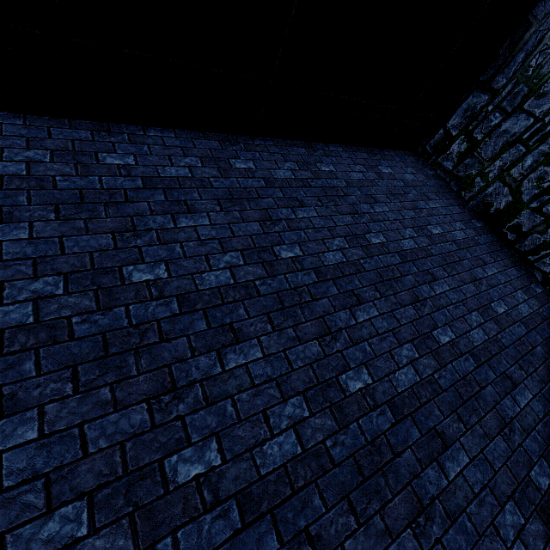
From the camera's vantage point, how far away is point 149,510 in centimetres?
160

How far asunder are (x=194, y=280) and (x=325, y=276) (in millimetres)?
1445

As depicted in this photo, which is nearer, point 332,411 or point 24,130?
point 332,411

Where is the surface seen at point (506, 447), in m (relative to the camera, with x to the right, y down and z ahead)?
(2.29, 1.70, 2.72)

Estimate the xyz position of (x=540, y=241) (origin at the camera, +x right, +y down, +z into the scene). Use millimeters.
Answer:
(4681, -582, 4840)

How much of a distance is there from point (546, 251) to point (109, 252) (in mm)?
6631

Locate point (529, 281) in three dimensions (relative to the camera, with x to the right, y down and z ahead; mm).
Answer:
(4459, 113, 4812)

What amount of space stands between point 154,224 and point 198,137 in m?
1.70

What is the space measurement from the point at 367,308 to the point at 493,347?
1.86 metres

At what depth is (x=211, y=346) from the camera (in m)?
2.24

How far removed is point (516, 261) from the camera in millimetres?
5062

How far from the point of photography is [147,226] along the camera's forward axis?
266 cm

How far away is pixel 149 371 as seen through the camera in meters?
1.99

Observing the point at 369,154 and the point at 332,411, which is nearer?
the point at 332,411

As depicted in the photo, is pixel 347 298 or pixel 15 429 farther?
pixel 347 298

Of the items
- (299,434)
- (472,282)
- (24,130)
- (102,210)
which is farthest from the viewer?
(472,282)

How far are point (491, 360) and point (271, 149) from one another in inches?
161

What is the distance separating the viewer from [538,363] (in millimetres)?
3627

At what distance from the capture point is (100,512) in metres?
1.52

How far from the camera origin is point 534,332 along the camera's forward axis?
4004mm

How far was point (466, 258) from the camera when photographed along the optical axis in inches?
176

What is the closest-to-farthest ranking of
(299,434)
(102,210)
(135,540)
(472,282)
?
(135,540) < (299,434) < (102,210) < (472,282)

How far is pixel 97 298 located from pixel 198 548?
176 centimetres
